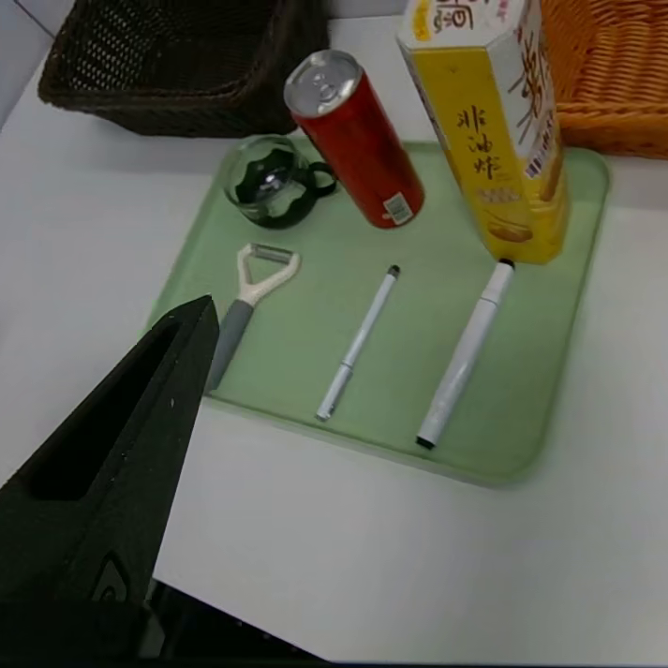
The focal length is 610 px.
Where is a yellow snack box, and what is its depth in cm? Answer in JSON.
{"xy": [472, 40], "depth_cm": 26.3}
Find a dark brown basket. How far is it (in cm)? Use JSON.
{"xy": [172, 66], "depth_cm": 68.9}
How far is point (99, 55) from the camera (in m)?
0.67
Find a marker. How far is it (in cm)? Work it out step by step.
Pixel: (448, 394)
Opposite edges: (423, 446), (509, 260)
Apparent span = sqrt((509 - 423)^2 + (446 - 260)^2) = 205 px
Actual span: about 15.2 cm
Distance = focal length * actual span / apparent span = 610 * 15.2 / 205 = 45.2 cm
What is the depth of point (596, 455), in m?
0.40
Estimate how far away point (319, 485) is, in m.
0.45
